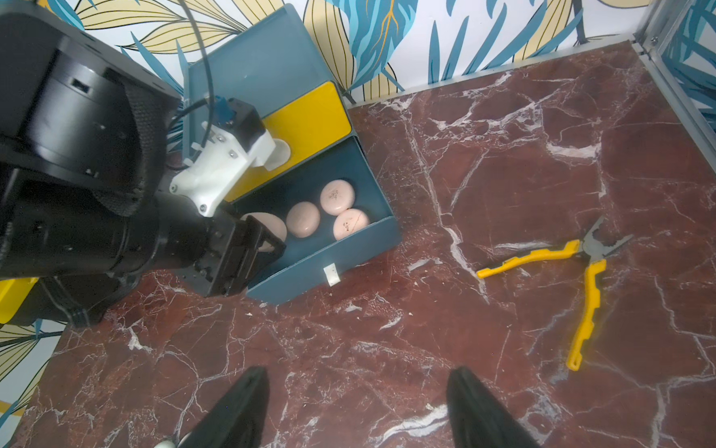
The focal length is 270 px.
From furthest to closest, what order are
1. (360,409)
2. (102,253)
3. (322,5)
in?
(322,5)
(360,409)
(102,253)

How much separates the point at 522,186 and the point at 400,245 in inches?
7.70

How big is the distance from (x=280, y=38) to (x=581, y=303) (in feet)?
1.57

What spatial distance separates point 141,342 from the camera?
496 millimetres

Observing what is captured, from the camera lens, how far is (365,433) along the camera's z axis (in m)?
0.33

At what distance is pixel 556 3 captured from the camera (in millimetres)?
455

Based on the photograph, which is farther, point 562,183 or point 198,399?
point 198,399

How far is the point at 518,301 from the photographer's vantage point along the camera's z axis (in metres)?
0.34

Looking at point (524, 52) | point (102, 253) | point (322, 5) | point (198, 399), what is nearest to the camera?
point (102, 253)

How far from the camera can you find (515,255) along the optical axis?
36.6cm

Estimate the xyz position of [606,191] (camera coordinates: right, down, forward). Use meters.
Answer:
(0.330, -0.040, 0.366)

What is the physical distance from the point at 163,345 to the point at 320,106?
0.48 m

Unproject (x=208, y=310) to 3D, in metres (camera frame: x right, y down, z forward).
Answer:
(-0.266, 0.143, 0.481)

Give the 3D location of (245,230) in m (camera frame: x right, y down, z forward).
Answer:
(-0.094, 0.005, 0.226)

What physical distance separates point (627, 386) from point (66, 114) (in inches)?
18.97

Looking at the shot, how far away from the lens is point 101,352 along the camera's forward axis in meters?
0.52

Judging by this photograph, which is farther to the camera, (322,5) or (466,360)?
(322,5)

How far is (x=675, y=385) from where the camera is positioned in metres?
0.27

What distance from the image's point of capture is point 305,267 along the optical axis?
306 millimetres

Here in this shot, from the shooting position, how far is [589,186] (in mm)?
375

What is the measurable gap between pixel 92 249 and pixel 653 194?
22.08 inches

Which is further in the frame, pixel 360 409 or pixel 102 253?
pixel 360 409

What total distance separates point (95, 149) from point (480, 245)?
15.70 inches
